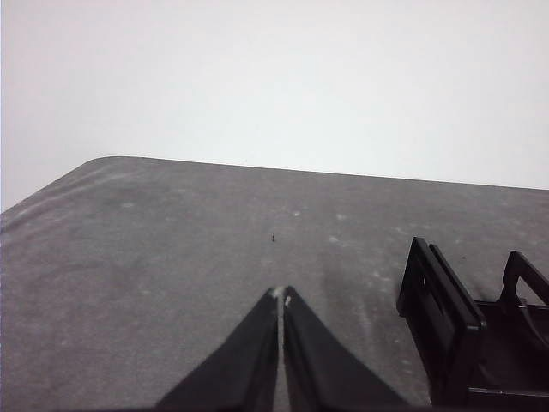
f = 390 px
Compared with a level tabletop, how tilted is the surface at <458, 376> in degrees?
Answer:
Roughly 90 deg
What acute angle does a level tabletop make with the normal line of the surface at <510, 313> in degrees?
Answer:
Roughly 7 deg
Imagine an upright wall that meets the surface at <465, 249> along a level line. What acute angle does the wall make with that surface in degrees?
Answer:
Roughly 90 deg
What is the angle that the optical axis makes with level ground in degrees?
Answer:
Roughly 23 deg
